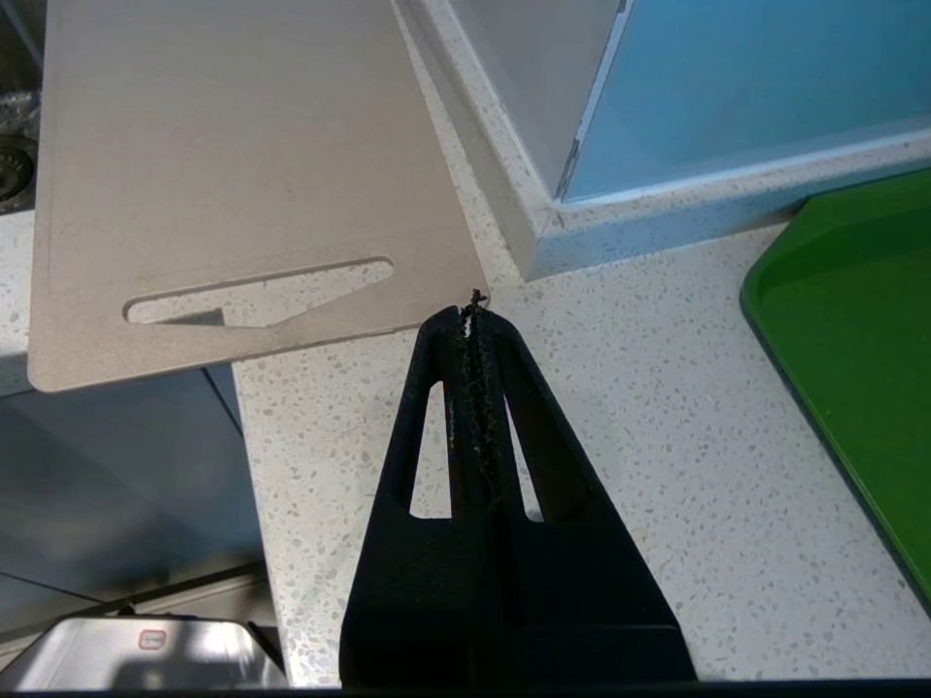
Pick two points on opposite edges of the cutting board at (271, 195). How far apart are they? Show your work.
Real size ≈ 25.7 cm
Opposite edges: (37, 195), (455, 195)
Size in the image = 455 - 37 = 418 px
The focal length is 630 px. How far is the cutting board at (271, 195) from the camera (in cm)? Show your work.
Depth = focal length * real size / size in the image = 630 * 25.7 / 418 = 38.7 cm
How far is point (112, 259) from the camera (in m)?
0.362
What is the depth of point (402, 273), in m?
0.362
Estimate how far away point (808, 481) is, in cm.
31.2
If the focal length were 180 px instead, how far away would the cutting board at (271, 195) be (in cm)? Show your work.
Depth = focal length * real size / size in the image = 180 * 25.7 / 418 = 11.1 cm
